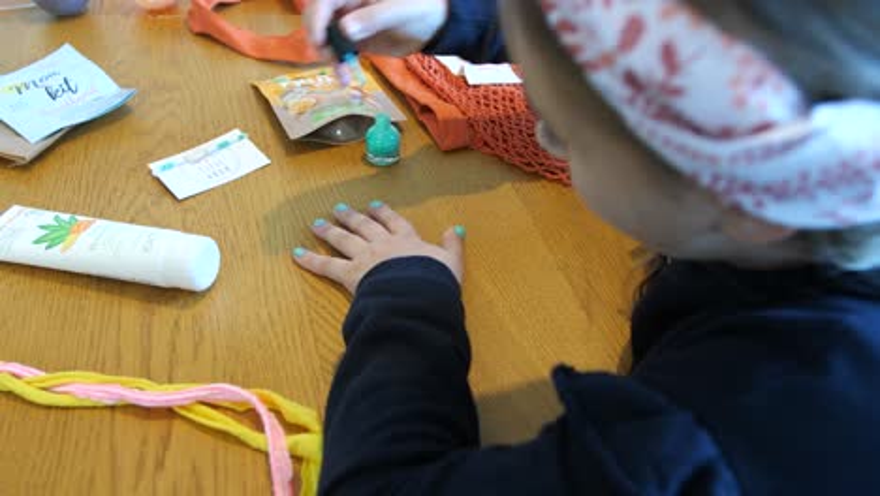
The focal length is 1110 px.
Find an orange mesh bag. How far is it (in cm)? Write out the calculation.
Pixel: (472, 113)
Endpoints: (371, 57), (570, 175)
Span in the image = sqrt((570 - 371)^2 + (175 - 57)^2) = 231 px
Real span ≈ 18.6 cm
Depth = focal length * real span / span in the image = 1110 * 18.6 / 231 = 89.4 cm
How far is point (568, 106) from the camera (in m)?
0.565
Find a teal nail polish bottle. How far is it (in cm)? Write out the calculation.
Pixel: (382, 141)
Endpoints: (382, 113), (382, 166)
Span in the image = 166 - 113 = 53 px
Real span ≈ 4.0 cm
Depth = focal length * real span / span in the image = 1110 * 4.0 / 53 = 83.8 cm
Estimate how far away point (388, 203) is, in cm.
82.9
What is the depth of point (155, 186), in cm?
82.3
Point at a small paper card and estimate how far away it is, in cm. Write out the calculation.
Pixel: (209, 164)
Endpoints: (158, 179), (260, 151)
Span in the image = sqrt((260 - 158)^2 + (179 - 151)^2) = 106 px
Real span ≈ 8.0 cm
Depth = focal length * real span / span in the image = 1110 * 8.0 / 106 = 83.8 cm
